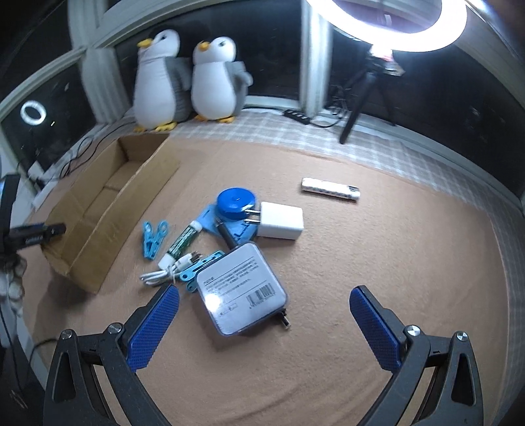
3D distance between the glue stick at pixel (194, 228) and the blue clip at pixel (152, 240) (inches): 2.3
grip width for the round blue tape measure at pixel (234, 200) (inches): 1.9
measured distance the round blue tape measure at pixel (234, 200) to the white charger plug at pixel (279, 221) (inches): 2.7
